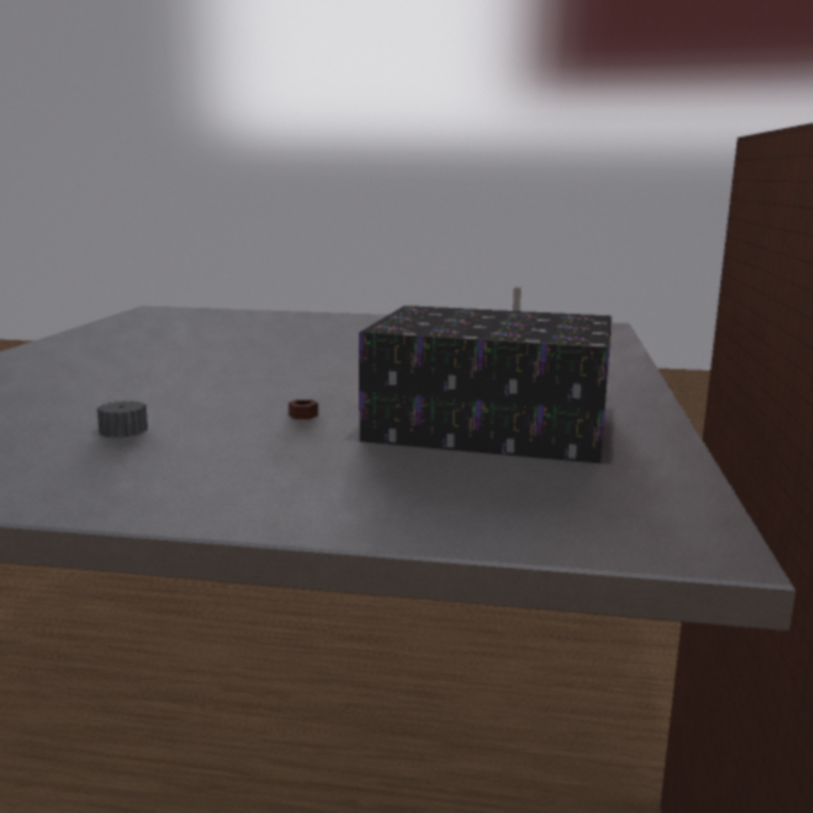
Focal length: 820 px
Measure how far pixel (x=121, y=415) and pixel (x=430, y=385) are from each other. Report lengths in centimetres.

27.6

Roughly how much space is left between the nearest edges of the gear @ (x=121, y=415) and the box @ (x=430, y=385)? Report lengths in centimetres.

19.7

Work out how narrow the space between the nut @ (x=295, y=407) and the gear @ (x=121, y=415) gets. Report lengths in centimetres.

13.1

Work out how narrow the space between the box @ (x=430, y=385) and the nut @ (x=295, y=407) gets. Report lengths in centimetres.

6.2

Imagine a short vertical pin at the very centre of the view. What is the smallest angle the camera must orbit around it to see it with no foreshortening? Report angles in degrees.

16

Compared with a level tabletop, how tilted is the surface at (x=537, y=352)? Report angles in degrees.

90

